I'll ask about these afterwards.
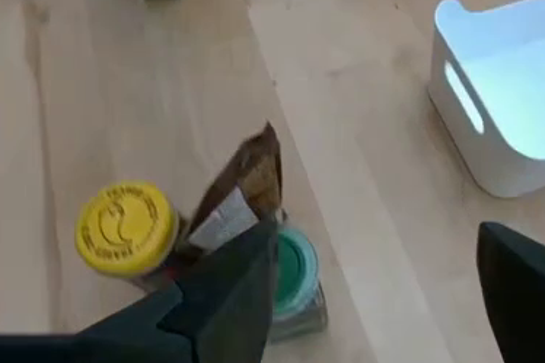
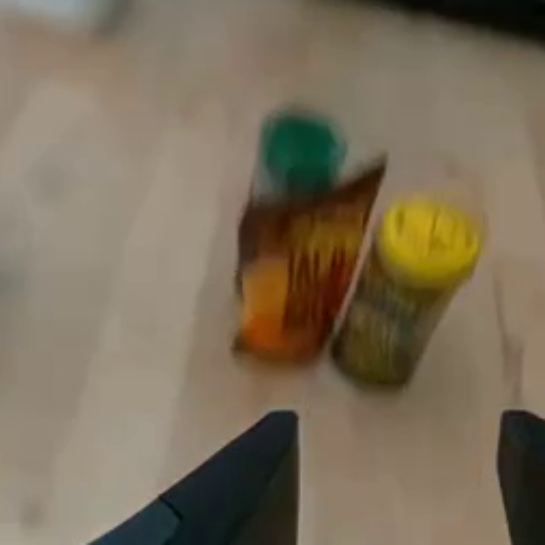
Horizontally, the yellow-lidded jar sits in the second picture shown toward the right.
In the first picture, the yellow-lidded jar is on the left.
